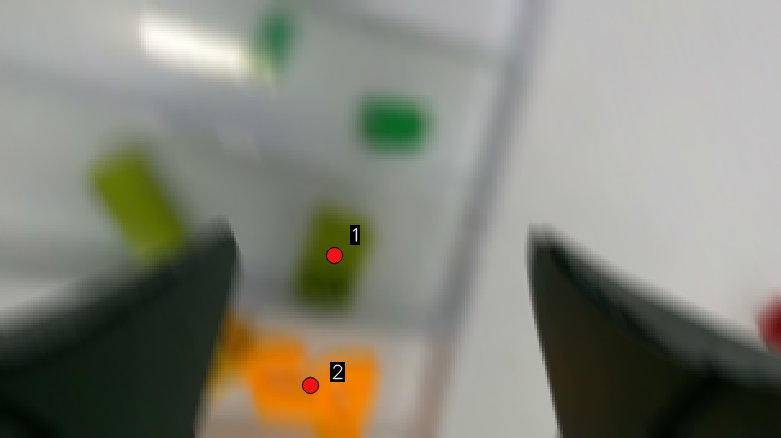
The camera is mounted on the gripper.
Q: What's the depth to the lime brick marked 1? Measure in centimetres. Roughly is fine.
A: 31
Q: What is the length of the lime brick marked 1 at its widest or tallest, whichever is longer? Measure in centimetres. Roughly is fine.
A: 5
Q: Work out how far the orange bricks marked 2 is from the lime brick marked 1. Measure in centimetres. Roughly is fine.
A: 8
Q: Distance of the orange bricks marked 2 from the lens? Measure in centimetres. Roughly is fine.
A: 33
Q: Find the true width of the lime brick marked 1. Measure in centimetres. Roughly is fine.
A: 3
